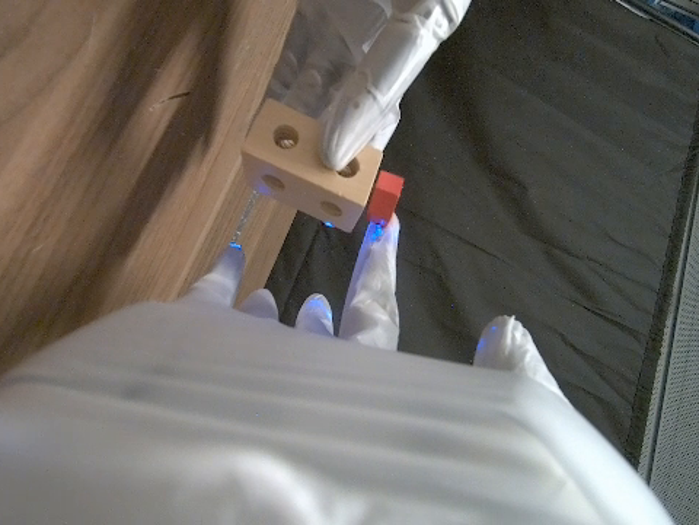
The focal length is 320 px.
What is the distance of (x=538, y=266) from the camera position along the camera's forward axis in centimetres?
71.6

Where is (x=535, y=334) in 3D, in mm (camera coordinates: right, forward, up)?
(383, 683, -139)

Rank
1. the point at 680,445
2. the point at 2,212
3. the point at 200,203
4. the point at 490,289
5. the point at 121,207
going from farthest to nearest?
1. the point at 680,445
2. the point at 490,289
3. the point at 200,203
4. the point at 121,207
5. the point at 2,212

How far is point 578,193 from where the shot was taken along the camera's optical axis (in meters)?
0.768

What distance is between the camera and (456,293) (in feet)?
2.223

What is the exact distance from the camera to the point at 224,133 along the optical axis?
27.7cm

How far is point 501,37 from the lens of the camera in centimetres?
82.8

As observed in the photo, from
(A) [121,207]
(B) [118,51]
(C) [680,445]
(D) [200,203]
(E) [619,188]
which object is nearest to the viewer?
(B) [118,51]

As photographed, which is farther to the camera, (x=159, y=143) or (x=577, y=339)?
(x=577, y=339)

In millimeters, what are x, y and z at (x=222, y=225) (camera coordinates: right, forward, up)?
(-135, 338, 36)

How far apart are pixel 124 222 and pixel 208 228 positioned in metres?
0.116

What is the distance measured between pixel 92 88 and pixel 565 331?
0.818 meters

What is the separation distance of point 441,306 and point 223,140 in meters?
0.523

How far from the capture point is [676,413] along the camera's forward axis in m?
1.101

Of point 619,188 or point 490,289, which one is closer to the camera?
point 490,289

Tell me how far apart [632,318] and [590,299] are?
0.329 feet

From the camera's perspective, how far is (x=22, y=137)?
12.5cm

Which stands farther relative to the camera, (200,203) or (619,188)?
(619,188)

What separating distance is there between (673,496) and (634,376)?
2.336 ft

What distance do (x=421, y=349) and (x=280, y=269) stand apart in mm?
317

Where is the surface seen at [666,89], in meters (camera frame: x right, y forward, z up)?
(0.797, 0.867, 0.401)

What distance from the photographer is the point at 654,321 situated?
2.389ft

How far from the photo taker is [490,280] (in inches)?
27.30
